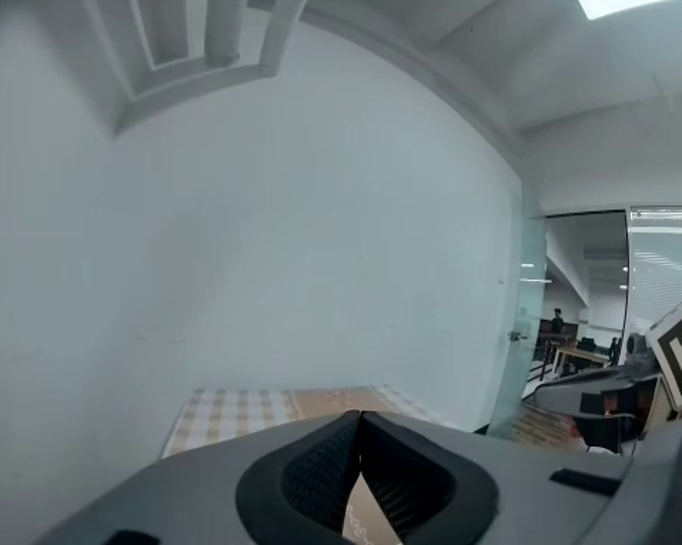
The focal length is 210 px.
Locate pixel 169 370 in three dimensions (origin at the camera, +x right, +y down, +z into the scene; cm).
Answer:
(-60.1, 31.2, 59.4)

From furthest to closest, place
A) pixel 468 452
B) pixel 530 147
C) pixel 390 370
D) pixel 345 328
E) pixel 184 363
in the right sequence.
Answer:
pixel 530 147 → pixel 390 370 → pixel 345 328 → pixel 184 363 → pixel 468 452

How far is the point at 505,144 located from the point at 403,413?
2.45 m

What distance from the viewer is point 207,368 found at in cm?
64.8

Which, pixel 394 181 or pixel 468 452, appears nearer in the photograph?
pixel 468 452

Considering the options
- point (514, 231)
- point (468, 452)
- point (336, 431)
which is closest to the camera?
point (468, 452)

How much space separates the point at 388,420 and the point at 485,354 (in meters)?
1.74

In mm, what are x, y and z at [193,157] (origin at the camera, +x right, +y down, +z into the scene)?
(-526, -422, 672)

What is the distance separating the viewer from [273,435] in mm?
72

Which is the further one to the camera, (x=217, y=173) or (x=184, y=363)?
(x=217, y=173)

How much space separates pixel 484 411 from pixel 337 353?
156.0 centimetres

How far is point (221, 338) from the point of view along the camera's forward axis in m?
0.68

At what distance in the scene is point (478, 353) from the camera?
1.30 meters

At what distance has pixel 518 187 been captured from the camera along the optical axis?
1670 mm

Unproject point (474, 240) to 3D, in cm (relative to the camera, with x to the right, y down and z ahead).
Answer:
(87.3, -23.5, 128.3)

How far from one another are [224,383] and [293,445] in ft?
2.53

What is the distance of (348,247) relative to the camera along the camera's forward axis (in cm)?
90.2

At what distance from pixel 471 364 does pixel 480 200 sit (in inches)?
46.07

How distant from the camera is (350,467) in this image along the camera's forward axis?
78 mm

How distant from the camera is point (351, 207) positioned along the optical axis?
0.92 meters

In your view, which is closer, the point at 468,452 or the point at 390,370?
the point at 468,452

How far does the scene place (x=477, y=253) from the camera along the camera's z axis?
1296 mm

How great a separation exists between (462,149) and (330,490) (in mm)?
1757
